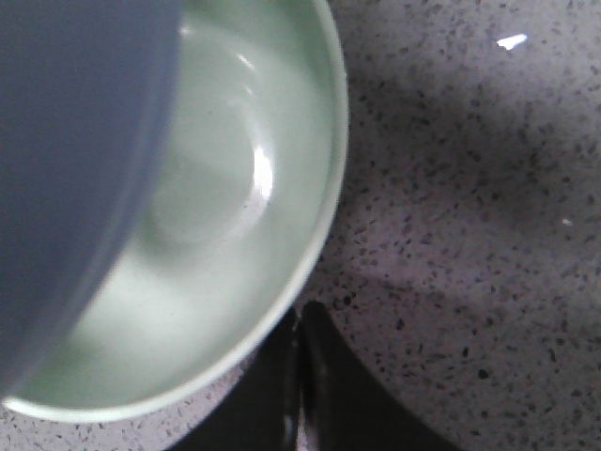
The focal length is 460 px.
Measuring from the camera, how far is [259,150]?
148 millimetres

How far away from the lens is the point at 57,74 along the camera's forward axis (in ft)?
0.484

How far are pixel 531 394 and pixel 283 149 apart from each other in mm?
101

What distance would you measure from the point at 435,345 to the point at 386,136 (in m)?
0.066

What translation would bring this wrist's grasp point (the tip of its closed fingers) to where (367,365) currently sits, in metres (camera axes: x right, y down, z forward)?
(0.019, 0.015, 0.028)

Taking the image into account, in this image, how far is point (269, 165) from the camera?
0.146m

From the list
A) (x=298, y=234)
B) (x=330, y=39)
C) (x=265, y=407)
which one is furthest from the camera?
(x=298, y=234)

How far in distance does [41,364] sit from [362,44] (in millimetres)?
133

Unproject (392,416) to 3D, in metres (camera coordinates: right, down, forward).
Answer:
(0.014, 0.029, 0.068)

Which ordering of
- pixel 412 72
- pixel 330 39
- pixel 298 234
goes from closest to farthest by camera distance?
1. pixel 330 39
2. pixel 298 234
3. pixel 412 72

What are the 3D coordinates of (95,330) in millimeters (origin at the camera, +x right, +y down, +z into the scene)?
(-59, 34, 136)

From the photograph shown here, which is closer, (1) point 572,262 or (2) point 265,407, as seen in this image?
(2) point 265,407

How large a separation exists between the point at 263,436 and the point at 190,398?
0.105 metres

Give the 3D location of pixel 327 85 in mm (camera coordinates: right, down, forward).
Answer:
(7, -30, 109)

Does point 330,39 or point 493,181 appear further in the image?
point 493,181

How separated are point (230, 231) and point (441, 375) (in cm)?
7.8

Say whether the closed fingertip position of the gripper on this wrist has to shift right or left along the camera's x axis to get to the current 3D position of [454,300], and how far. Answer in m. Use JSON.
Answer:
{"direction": "right", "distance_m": 0.044}

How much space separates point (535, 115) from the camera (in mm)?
137

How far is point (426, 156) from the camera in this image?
144mm

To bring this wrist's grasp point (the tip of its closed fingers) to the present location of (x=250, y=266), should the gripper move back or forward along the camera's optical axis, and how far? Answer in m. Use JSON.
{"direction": "forward", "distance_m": 0.022}

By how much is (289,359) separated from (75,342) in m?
0.076

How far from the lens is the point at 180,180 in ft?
0.508

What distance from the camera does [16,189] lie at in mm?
147

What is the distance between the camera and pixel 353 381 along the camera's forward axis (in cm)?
7.8

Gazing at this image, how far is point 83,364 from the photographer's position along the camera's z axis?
124 mm

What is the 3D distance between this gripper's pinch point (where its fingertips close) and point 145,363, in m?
0.044

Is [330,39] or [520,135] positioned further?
[520,135]
